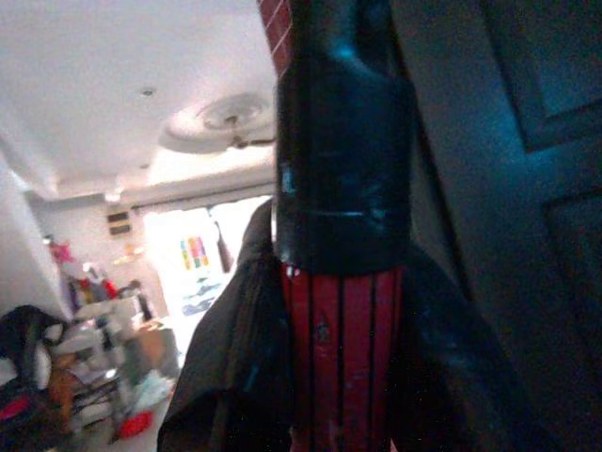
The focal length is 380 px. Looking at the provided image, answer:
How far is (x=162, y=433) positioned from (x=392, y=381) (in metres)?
0.036

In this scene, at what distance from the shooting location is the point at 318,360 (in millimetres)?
61

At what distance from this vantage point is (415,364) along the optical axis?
0.191 ft

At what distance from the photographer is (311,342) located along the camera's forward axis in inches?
2.39

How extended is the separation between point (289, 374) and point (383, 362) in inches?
0.60

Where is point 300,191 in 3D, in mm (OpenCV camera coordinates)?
(0, -5, 57)

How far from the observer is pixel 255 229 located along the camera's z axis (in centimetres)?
7.5

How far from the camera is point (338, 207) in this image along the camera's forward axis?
0.183ft

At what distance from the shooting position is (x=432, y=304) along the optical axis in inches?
2.38

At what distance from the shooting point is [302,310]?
0.198 ft

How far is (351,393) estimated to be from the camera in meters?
0.062

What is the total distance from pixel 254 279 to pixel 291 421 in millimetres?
22

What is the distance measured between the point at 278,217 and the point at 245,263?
0.012 meters

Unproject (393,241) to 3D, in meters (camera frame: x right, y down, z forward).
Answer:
(0.013, 0.002, 0.058)

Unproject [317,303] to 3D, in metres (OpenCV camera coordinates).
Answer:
(0.002, 0.012, 0.059)

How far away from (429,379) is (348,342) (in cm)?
1.3

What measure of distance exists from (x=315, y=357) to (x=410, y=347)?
1.5 centimetres

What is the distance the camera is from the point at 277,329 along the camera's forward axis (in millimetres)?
59
